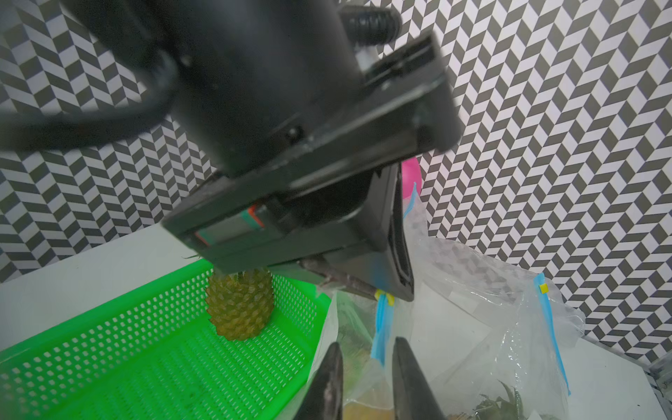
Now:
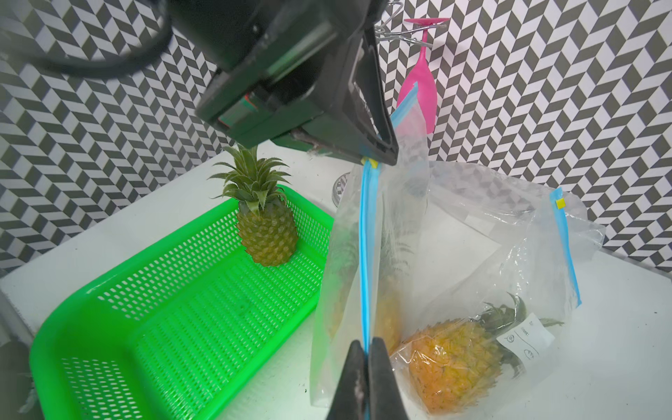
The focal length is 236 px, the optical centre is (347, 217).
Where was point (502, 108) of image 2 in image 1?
[476, 194]
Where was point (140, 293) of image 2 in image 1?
[54, 375]
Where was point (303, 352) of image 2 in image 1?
out of view
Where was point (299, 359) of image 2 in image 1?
out of view
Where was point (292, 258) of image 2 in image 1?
[264, 331]
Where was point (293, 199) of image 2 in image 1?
hidden
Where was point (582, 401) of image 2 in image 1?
out of view
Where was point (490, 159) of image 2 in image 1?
[467, 237]
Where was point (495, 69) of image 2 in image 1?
[468, 161]
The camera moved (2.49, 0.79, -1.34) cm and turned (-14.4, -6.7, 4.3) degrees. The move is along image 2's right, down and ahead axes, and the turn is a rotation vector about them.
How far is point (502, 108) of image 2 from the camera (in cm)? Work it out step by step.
In image 1: (476, 194)
Lens distortion: small, but non-square pixels can throw off triangulation
Estimated depth ≈ 47.6 cm
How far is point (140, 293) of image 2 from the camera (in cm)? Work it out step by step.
In image 1: (54, 375)
Lens distortion: small, but non-square pixels can throw off triangulation
Estimated depth ≈ 36.8 cm
